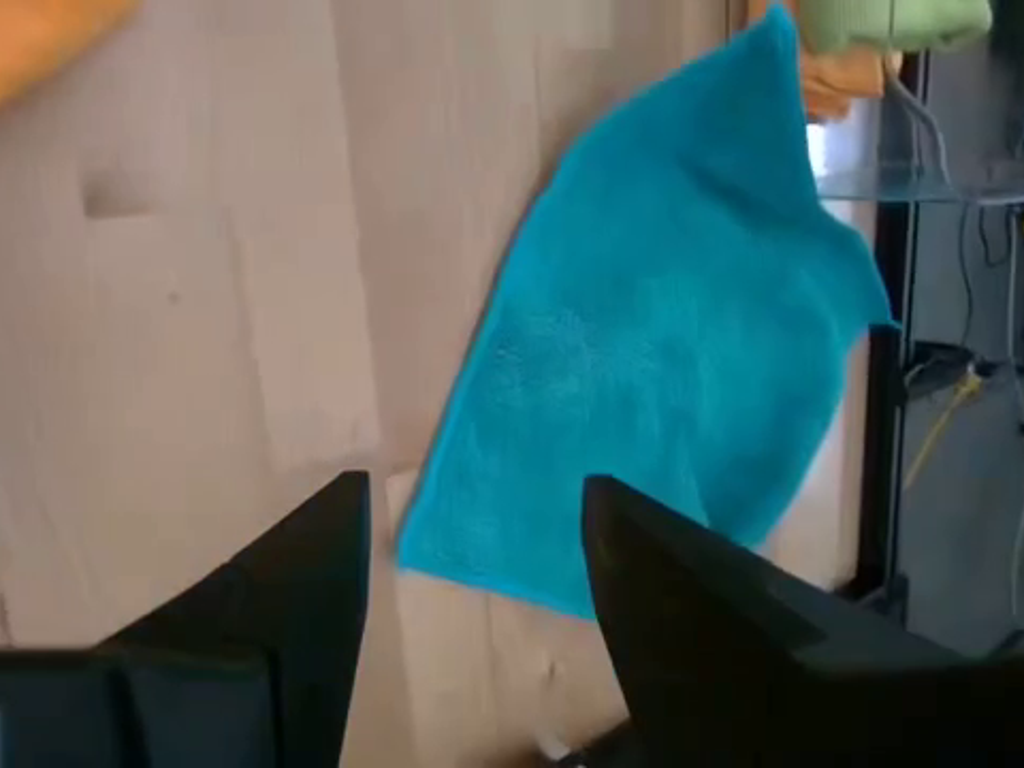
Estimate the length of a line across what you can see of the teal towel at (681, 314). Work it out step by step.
Actual size ≈ 26.0 cm
Edge pixels: (527, 598), (801, 96)
Size in pixels = √((801 - 527)² + (598 - 96)²) = 572 px
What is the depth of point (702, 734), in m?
0.070
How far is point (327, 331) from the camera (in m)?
0.265
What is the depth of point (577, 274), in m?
0.319
